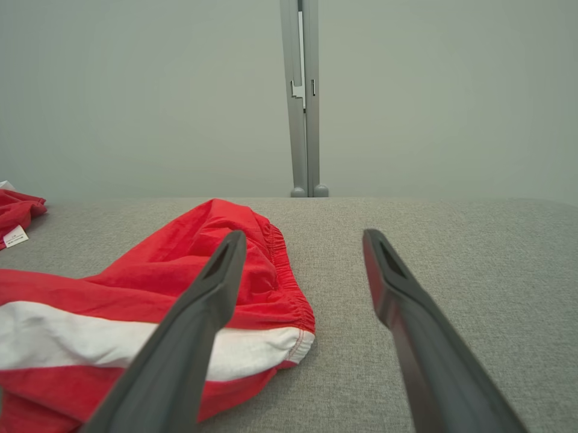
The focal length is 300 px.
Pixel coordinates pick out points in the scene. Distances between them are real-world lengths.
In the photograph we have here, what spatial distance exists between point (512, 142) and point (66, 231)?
0.823m

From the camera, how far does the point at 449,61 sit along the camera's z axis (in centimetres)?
55.0

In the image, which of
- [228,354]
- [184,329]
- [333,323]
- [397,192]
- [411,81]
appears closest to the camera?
[184,329]

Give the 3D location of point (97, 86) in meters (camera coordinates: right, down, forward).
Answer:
(-0.430, -0.291, 0.656)

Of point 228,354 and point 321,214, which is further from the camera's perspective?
point 321,214

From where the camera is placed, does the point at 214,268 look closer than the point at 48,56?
Yes

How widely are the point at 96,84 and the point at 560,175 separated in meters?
1.069

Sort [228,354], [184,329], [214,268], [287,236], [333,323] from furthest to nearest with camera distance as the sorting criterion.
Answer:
[287,236] > [333,323] > [228,354] > [214,268] > [184,329]

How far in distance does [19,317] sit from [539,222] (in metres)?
0.487

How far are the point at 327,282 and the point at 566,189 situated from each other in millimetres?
739

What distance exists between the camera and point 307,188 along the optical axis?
0.742m

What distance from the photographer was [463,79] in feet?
1.847

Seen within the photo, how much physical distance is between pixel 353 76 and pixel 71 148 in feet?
2.307

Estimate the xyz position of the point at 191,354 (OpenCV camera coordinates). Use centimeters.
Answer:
(-2.2, 3.2, 6.8)

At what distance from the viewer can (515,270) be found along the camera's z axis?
27.2 cm

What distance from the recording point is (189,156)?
0.722 meters

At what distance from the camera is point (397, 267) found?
3.55 inches

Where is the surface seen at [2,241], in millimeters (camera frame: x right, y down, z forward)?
(-356, 31, 360)

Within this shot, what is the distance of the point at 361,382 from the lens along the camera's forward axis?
0.628 feet

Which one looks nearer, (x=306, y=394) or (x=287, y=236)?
(x=306, y=394)

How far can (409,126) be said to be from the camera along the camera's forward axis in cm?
63.1

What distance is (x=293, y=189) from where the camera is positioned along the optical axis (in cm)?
74.1

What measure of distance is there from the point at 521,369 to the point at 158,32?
751mm
